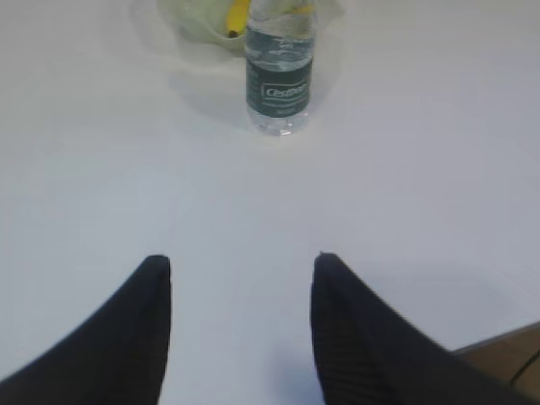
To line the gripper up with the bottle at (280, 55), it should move 0.04 m right and 0.02 m up.
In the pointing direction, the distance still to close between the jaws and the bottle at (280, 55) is 0.28 m.
